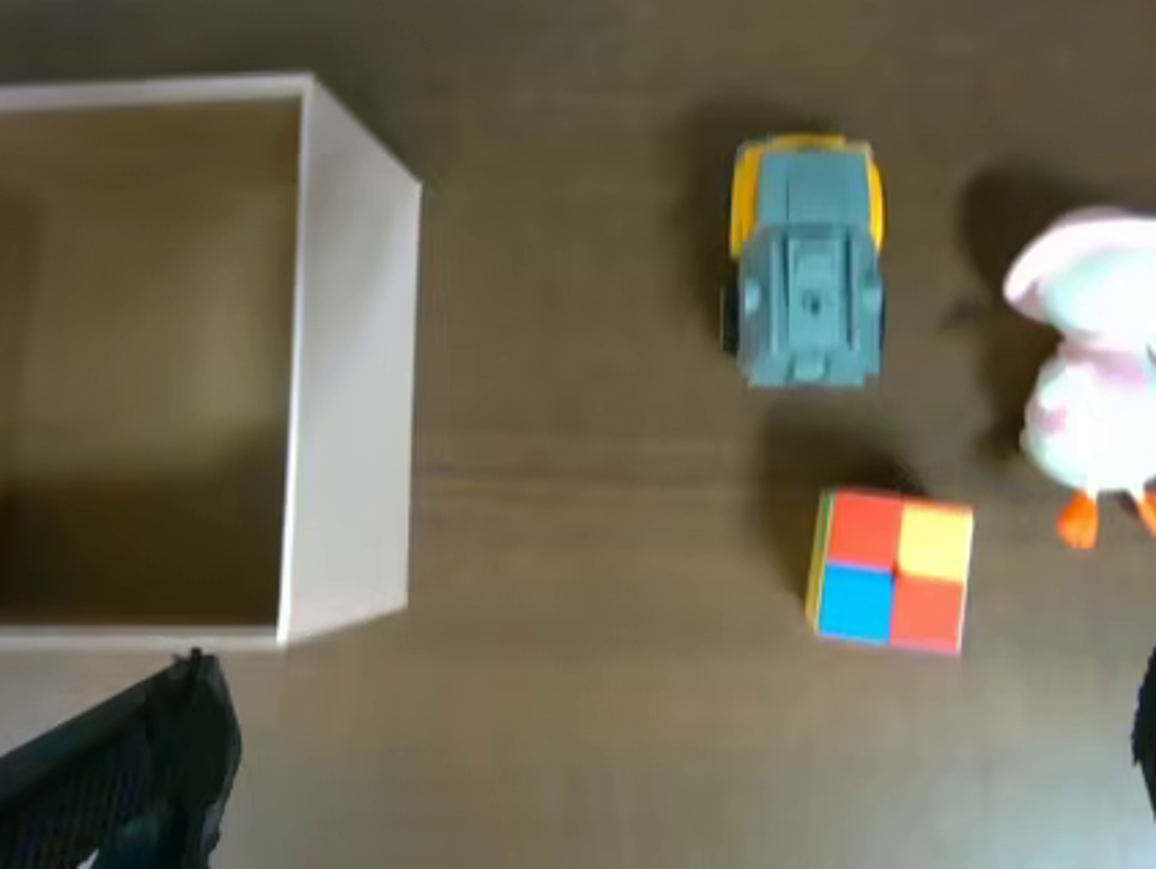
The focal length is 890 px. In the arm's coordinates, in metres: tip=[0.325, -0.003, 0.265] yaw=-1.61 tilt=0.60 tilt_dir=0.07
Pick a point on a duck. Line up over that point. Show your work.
Duck: pixel (1099, 278)
Spot straight below the gripper: (712, 574)
Gap right in the image ≈ 0.143 m
Gap up in the image ≈ 0.111 m
Image right, in the arm's axes = (cos(yaw), sin(yaw)) = (cos(-1.61), sin(-1.61)) = (-0.039, -0.999)
Image up, in the arm's axes = (-sin(yaw), cos(yaw)) = (0.999, -0.039)
Move = gap right × image right + gap up × image up = 0.143 × (-0.039, -0.999) + 0.111 × (0.999, -0.039) = (0.105, -0.147) m
Goal = tip + move = (0.325, -0.003) + (0.105, -0.147) = (0.430, -0.150) m
Length of the move = √(0.105² + (-0.147)²) = 0.181 m
Lined up before moving (within 0.02 m)? 0.181 ≥ 0.02, so no
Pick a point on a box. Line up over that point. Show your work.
Box: pixel (108, 259)
Spot straight below the gripper: (712, 574)
Gap right in the image ≈ -0.282 m
Gap up in the image ≈ 0.139 m
Image right, in the arm's axes = (cos(yaw), sin(yaw)) = (cos(-1.61), sin(-1.61)) = (-0.039, -0.999)
Image up, in the arm's axes = (-sin(yaw), cos(yaw)) = (0.999, -0.039)
Move = gap right × image right + gap up × image up = -0.282 × (-0.039, -0.999) + 0.139 × (0.999, -0.039) = (0.150, 0.276) m
Goal = tip + move = (0.325, -0.003) + (0.150, 0.276) = (0.475, 0.273) m
Length of the move = √(0.150² + 0.276²) = 0.314 m
Lined up before moving (within 0.02 m)? 0.314 ≥ 0.02, so no
